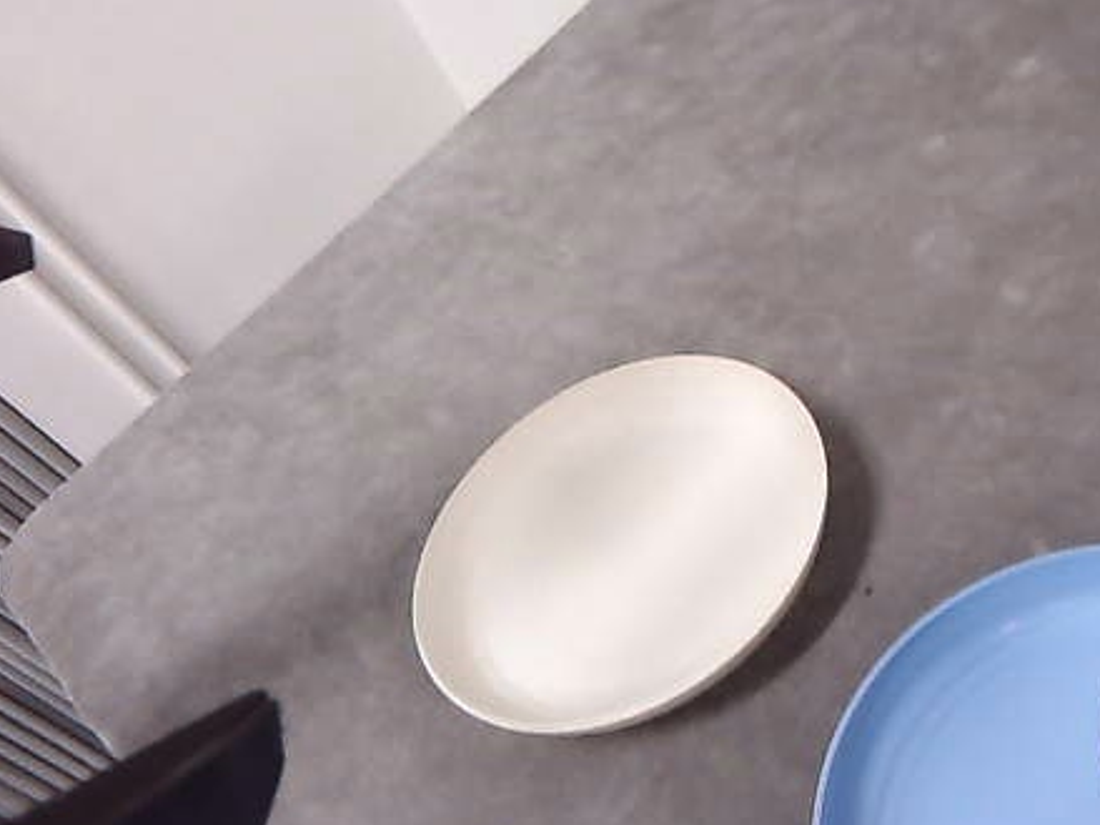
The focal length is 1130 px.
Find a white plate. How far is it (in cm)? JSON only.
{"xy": [627, 540], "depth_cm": 50.7}
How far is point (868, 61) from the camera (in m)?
0.689
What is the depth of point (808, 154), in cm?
65.5
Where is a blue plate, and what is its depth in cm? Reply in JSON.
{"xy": [1003, 808], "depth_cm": 36.7}
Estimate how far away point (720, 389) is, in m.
0.525
